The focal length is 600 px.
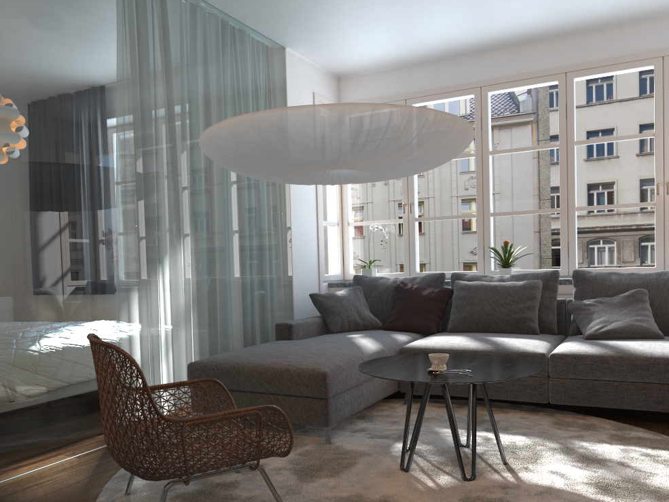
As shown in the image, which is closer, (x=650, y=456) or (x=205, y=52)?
(x=650, y=456)

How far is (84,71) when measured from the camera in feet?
10.8

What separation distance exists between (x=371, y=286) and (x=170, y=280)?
1.86 meters

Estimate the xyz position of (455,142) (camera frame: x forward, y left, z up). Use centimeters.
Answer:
(300, -59, 53)

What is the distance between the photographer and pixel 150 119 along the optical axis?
369 cm

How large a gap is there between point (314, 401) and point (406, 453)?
22.1 inches

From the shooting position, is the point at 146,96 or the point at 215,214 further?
the point at 215,214

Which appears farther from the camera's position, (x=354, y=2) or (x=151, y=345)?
(x=354, y=2)

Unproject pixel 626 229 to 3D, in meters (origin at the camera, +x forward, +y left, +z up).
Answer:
(53.95, -26.04, 1.85)

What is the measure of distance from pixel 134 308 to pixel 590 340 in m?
2.82

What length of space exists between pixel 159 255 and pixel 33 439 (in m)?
1.28

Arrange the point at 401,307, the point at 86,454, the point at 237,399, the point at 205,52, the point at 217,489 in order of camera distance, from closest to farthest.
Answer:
the point at 217,489 < the point at 86,454 < the point at 237,399 < the point at 205,52 < the point at 401,307

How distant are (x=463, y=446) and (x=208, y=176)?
2.42m

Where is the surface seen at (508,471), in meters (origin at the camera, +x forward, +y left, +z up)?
(2.64, -0.78, -0.99)

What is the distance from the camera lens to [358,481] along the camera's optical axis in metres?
2.56

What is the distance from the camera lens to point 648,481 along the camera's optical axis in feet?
8.07

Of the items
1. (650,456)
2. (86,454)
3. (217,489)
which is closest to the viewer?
(217,489)

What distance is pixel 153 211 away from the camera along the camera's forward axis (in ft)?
12.0

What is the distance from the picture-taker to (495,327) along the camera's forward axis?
432cm

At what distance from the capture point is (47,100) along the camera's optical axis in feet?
10.1

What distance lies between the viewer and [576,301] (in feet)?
13.7

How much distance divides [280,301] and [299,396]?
5.59 ft

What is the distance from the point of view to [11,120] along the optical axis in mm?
2885
